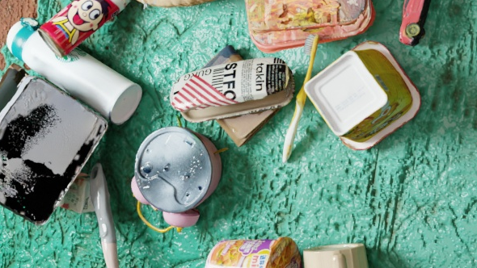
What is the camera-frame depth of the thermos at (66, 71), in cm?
109.6
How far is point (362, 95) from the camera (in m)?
0.842
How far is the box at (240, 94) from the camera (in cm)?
97.9
